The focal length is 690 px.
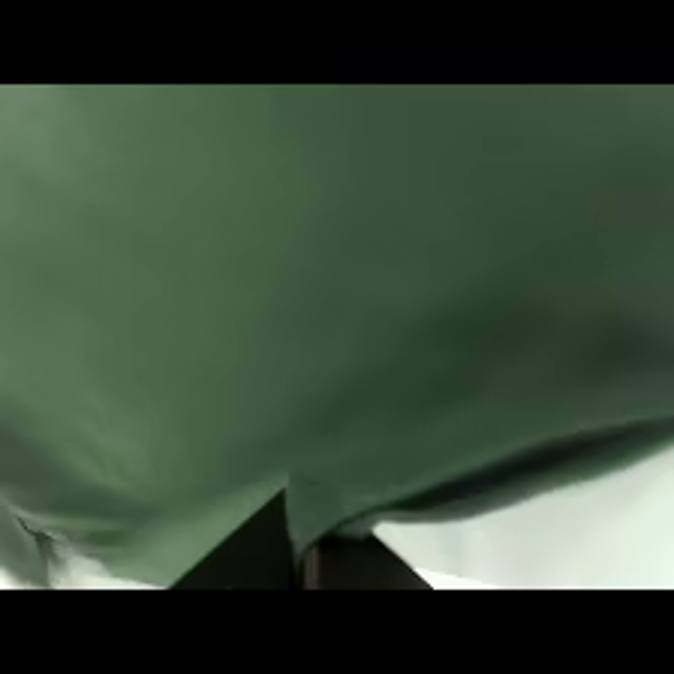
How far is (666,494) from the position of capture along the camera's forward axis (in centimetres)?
21.4
